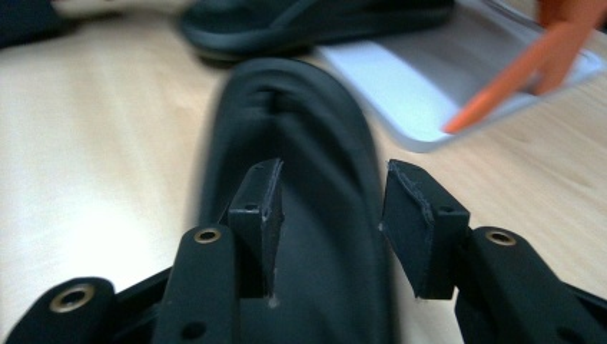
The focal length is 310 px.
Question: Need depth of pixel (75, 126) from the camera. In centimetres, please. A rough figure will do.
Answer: 22 cm from the camera.

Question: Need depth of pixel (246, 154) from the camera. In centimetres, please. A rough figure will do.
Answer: 20 cm from the camera.

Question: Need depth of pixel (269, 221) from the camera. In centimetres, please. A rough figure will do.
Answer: 8 cm from the camera.

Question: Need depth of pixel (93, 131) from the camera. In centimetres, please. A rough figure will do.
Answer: 22 cm from the camera.

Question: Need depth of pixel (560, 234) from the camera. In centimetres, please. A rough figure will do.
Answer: 20 cm from the camera.

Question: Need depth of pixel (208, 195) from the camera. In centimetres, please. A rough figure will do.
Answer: 19 cm from the camera.

